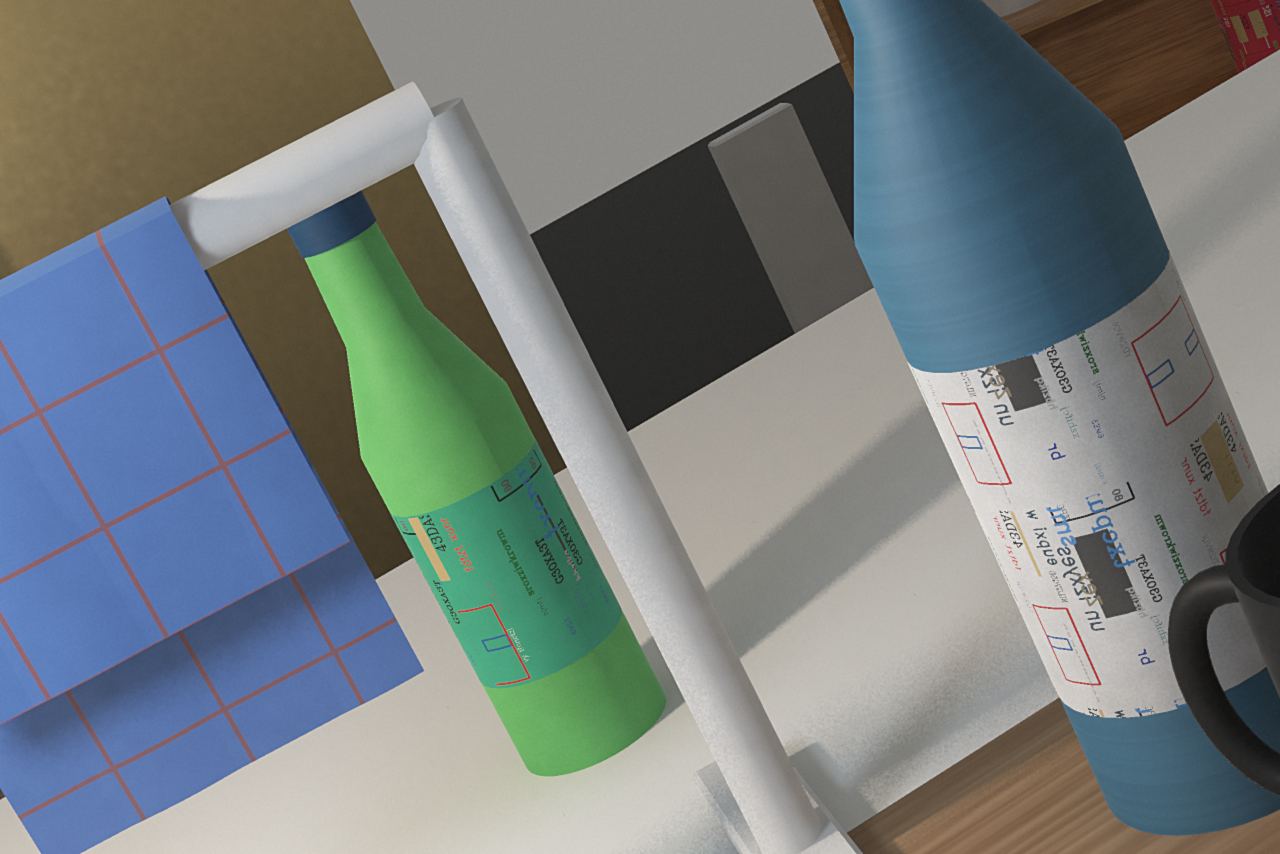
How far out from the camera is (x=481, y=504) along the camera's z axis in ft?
2.810

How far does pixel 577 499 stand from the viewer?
3.871ft

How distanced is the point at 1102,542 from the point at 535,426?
5.525 ft

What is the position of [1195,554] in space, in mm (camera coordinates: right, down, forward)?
(147, 34, 634)

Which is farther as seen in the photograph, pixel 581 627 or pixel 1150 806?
pixel 581 627

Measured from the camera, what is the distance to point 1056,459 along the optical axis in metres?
0.626

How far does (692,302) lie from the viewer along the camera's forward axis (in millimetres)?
4076

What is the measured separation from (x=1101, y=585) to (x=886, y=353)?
0.538 m

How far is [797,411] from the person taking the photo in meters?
1.152

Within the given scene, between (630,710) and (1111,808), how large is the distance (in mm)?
243

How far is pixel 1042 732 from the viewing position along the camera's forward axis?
75.5 centimetres

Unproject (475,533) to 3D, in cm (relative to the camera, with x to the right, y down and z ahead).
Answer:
(-5.9, 3.8, 85.9)

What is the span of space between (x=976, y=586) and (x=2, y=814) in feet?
1.686

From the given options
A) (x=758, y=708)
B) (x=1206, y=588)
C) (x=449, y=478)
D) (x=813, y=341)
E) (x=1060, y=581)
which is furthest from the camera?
(x=813, y=341)

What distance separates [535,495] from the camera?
868mm

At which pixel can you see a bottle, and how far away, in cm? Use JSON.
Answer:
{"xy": [480, 510], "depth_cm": 85.7}

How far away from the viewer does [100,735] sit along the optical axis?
701 mm

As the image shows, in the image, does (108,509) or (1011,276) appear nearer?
(1011,276)
